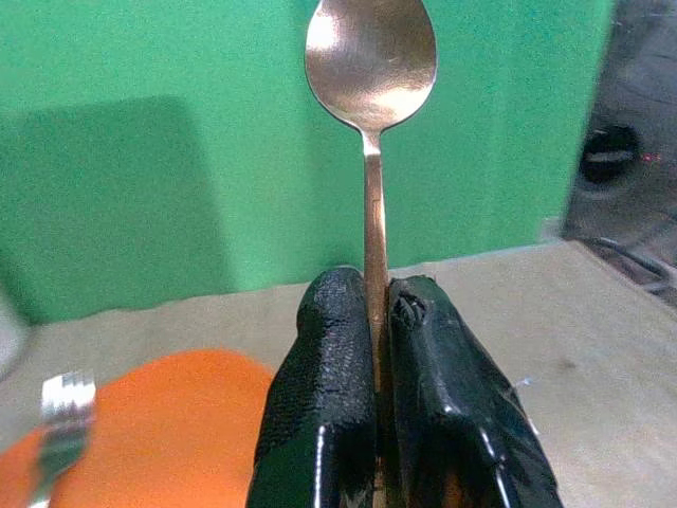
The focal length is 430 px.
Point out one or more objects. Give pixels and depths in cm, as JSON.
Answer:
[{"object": "fork", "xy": [62, 423], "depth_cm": 26.9}, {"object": "spoon", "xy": [370, 65], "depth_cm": 12.2}]

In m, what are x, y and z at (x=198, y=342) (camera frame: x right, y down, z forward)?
(-0.120, 0.074, 0.358)

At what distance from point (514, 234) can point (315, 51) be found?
364 mm

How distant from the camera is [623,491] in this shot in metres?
0.230

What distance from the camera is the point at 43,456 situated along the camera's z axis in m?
0.260

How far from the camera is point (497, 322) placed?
0.352 m

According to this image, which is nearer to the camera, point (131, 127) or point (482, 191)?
point (131, 127)

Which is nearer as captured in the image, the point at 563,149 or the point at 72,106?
the point at 72,106

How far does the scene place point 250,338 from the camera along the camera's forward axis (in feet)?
1.175

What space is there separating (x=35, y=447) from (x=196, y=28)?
0.966 ft

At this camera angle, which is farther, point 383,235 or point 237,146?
point 237,146

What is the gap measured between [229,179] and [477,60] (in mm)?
224

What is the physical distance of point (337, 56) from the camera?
122 millimetres

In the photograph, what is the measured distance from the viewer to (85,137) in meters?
0.324

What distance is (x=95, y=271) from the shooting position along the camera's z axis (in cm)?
37.7

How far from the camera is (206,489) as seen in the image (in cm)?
24.1

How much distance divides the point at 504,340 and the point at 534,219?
155mm

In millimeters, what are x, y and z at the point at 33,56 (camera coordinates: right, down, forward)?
(-211, -135, 294)
